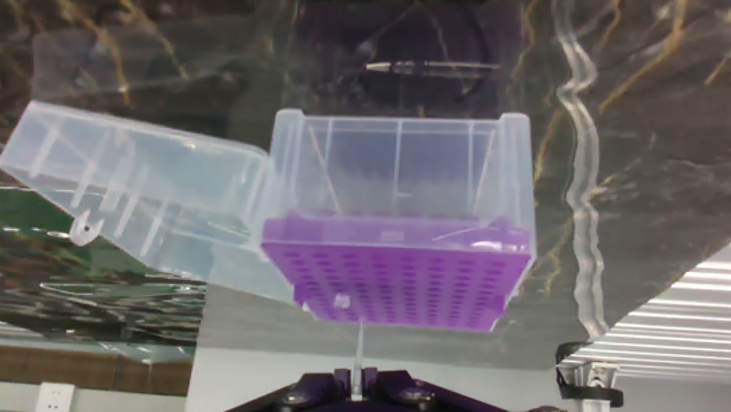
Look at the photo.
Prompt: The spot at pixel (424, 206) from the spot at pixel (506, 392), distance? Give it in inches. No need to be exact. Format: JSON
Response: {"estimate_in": 25}

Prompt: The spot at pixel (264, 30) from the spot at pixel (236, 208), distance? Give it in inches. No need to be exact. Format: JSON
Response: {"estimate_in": 2}

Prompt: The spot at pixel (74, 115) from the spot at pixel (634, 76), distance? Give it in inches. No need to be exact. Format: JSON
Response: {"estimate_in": 7}

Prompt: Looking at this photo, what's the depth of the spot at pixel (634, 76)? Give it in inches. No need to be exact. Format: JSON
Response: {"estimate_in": 7}

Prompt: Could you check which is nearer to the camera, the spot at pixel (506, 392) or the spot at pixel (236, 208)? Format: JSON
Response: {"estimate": "spot at pixel (236, 208)"}

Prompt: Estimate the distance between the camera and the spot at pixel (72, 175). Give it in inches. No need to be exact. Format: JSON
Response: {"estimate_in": 7}

